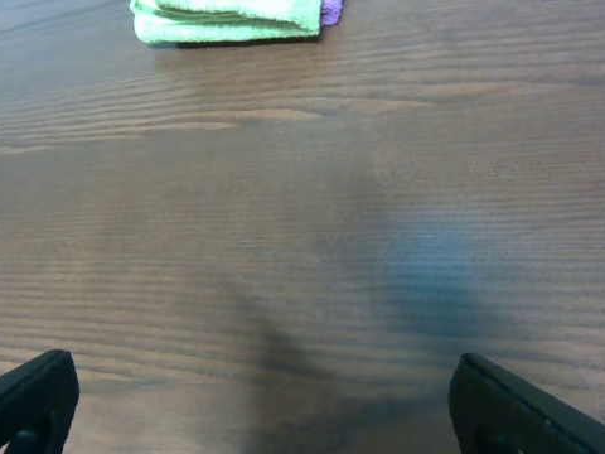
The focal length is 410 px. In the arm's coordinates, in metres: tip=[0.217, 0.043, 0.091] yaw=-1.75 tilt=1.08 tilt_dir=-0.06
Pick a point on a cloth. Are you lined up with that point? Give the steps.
Cloth: at (173, 20)
Spot straight below the gripper: (305, 438)
Gap right in the image ≈ -0.093 m
Gap up in the image ≈ 0.317 m
Image right, in the arm's axes = (cos(yaw), sin(yaw)) = (cos(-1.75), sin(-1.75)) = (-0.178, -0.984)
Image up, in the arm's axes = (-sin(yaw), cos(yaw)) = (0.984, -0.178)
Move = gap right · image right + gap up · image up = -0.093 · (-0.178, -0.984) + 0.317 · (0.984, -0.178) = (0.328, 0.035) m
Target = tip + move = (0.217, 0.043) + (0.328, 0.035) = (0.545, 0.078) m
Length of the move = √(0.328² + 0.035²) = 0.330 m
Lined up (within 0.02 m)? 0.330 ≥ 0.02, so no
